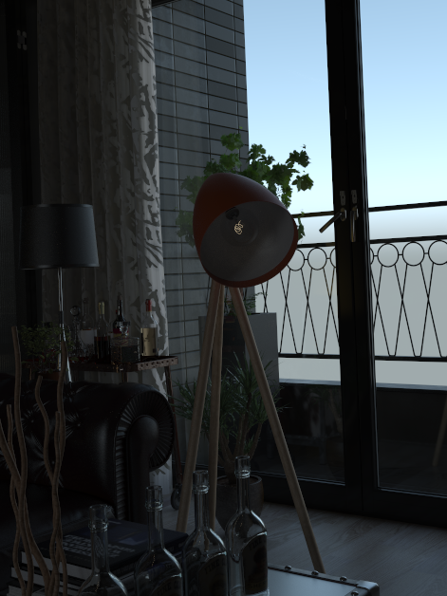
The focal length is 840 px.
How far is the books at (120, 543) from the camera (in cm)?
173.8
